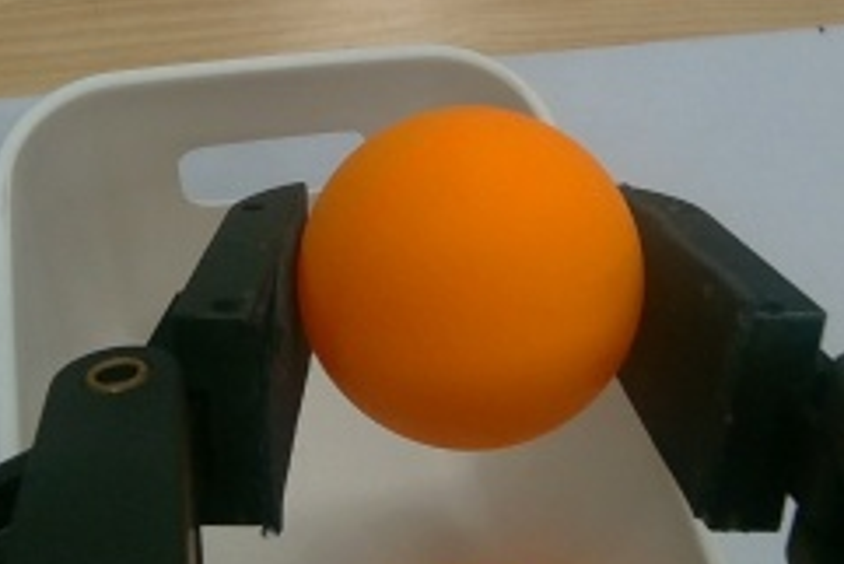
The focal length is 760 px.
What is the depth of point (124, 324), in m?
0.20
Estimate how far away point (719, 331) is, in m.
0.08
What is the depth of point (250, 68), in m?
0.14
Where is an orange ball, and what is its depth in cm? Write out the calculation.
Pixel: (471, 264)
Opposite edges: (321, 353), (622, 202)
Apparent size = sqrt((622 - 321)^2 + (353 - 202)^2) = 337 px
Real size: about 4.0 cm
Depth = focal length * real size / apparent size = 760 * 4.0 / 337 = 9.0 cm
